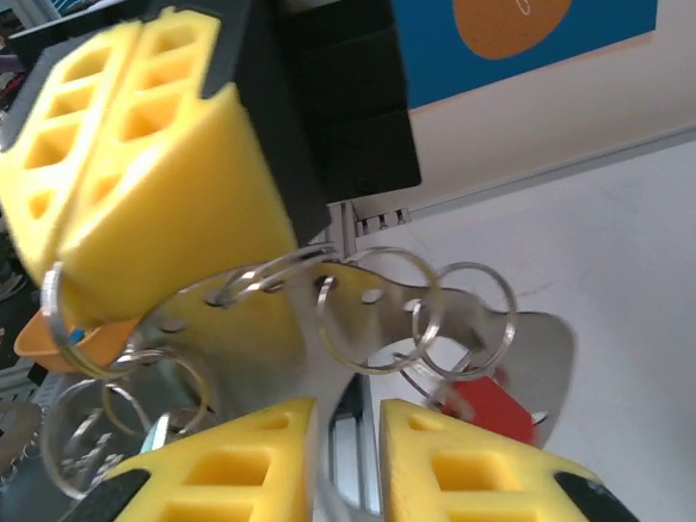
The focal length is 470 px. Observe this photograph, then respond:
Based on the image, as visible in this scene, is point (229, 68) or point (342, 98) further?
point (342, 98)

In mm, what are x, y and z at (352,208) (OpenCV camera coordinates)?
(8, -91, 805)

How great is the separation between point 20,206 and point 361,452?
441 mm

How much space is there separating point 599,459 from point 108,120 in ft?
1.45

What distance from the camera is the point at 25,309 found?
261.7 cm

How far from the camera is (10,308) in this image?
268.6 cm

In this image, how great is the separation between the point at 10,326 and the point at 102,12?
3037 mm

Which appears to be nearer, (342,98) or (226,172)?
(226,172)

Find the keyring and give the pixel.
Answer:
(513, 312)

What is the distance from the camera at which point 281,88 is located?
0.321 ft

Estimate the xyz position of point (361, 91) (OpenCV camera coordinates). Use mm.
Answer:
(4, -46, 125)

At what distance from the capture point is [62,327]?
2.62 inches

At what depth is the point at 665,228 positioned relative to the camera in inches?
21.68

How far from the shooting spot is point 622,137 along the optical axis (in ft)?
2.51

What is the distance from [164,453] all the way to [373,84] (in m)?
0.10

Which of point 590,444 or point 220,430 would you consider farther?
point 590,444

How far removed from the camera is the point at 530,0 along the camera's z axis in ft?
2.04

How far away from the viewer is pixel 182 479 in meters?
0.06
